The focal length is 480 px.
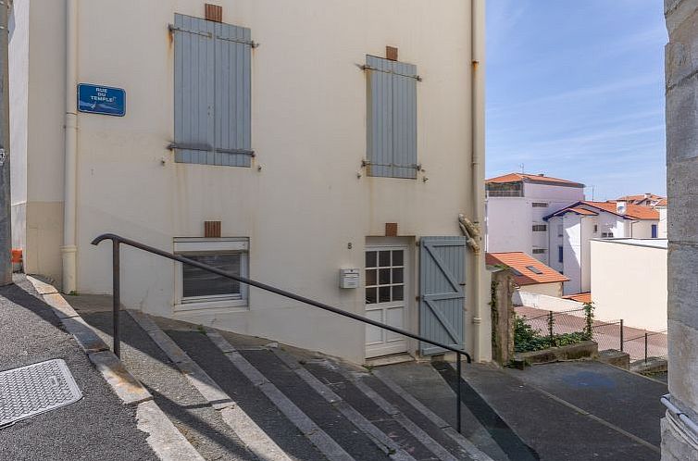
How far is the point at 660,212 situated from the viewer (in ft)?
112

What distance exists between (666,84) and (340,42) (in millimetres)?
4819

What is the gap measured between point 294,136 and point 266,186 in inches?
29.6

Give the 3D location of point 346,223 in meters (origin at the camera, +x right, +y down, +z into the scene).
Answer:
(-0.03, -0.09, 6.38)

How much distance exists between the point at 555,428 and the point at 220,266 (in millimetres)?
4101

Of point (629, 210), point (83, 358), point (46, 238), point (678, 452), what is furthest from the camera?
point (629, 210)

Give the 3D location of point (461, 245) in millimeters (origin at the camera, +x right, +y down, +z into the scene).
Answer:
(1724, 234, 7320)

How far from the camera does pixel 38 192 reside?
188 inches

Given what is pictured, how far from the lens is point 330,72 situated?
6.28 m

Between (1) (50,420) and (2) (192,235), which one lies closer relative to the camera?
(1) (50,420)

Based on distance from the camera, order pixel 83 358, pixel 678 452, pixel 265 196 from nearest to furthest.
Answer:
pixel 678 452
pixel 83 358
pixel 265 196

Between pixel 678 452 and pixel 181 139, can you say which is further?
pixel 181 139

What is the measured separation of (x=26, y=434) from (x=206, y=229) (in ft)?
10.8

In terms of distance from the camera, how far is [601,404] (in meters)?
6.14

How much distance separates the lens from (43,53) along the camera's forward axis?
189 inches

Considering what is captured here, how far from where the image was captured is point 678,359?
212 cm

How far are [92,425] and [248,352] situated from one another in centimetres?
249

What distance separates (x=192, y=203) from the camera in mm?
5395

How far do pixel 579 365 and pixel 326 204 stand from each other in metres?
5.23

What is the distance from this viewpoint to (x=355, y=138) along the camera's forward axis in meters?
6.46

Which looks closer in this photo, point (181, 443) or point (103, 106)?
point (181, 443)

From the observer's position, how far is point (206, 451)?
2447 mm

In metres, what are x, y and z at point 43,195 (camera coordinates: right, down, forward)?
(-3.08, -0.35, 4.80)
